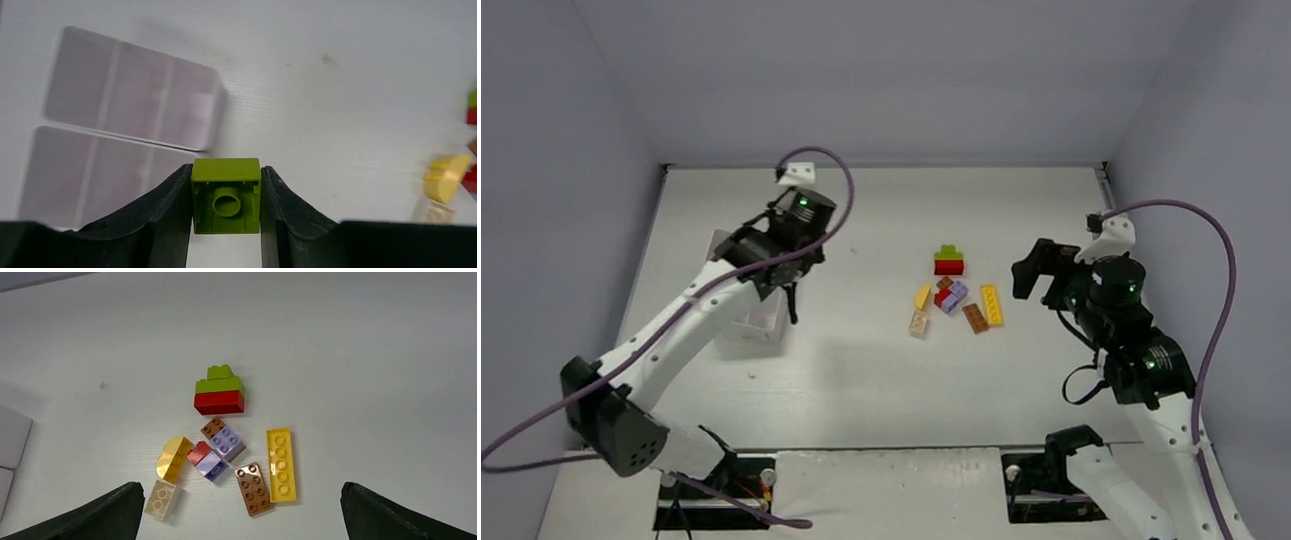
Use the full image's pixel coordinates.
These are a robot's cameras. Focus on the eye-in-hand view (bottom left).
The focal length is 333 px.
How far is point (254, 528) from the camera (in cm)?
40.9
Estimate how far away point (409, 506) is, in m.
0.371
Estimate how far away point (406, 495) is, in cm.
37.6
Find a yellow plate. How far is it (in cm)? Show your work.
Pixel: (282, 463)
Opposite edges: (279, 429), (284, 502)
Apparent size = sqrt((284 - 279)^2 + (502 - 429)^2) = 73 px
True size ≈ 9.6 cm
Distance from the camera = focal length * true size / apparent size = 333 * 9.6 / 73 = 43.8 cm
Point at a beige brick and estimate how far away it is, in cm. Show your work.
Pixel: (162, 497)
Opposite edges: (155, 517), (170, 482)
Apparent size = sqrt((170 - 155)^2 + (517 - 482)^2) = 38 px
True size ≈ 4.8 cm
Distance from the camera = focal length * true size / apparent size = 333 * 4.8 / 38 = 42.1 cm
